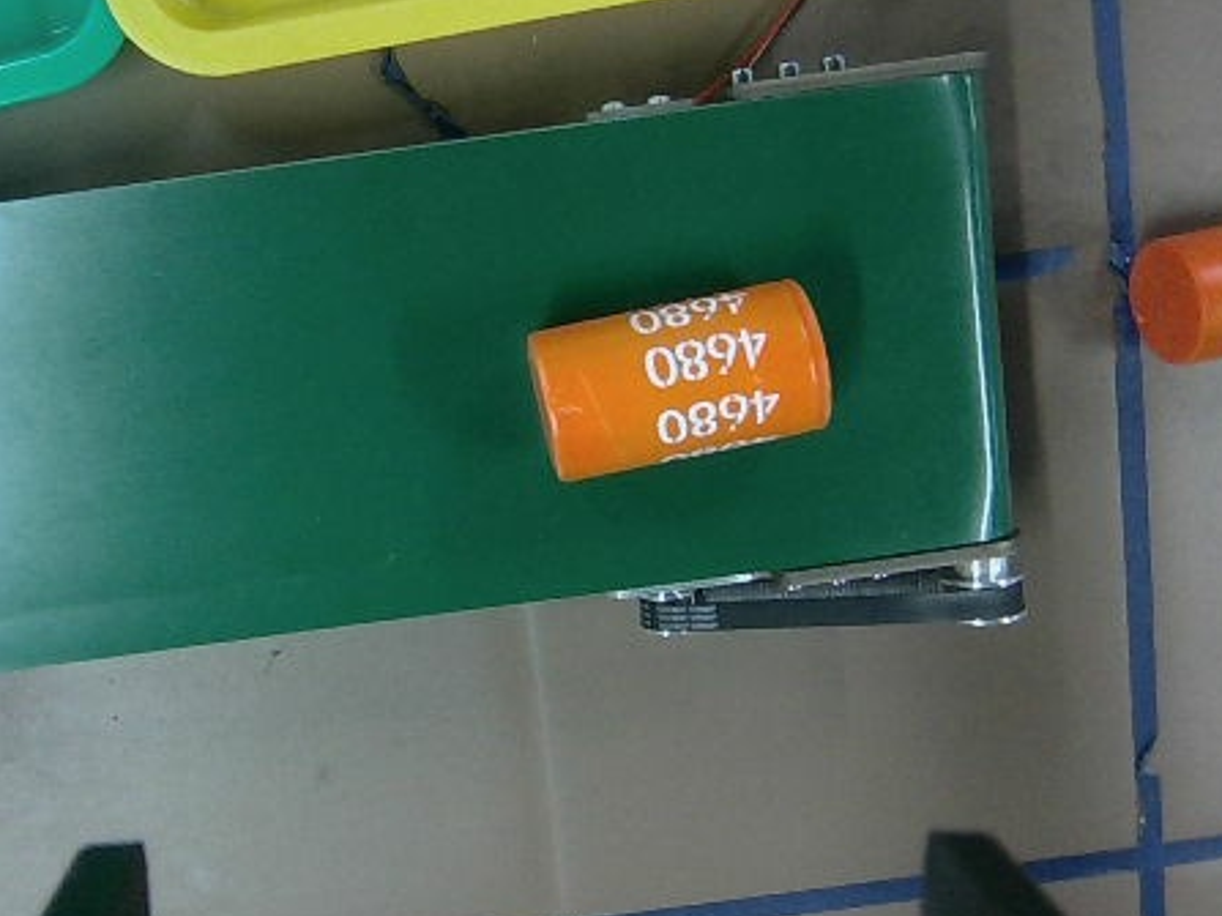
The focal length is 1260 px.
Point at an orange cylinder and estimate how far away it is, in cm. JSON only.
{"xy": [712, 373], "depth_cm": 37.1}
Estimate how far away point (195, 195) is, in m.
0.389
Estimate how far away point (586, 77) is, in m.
0.456
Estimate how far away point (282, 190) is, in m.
0.389
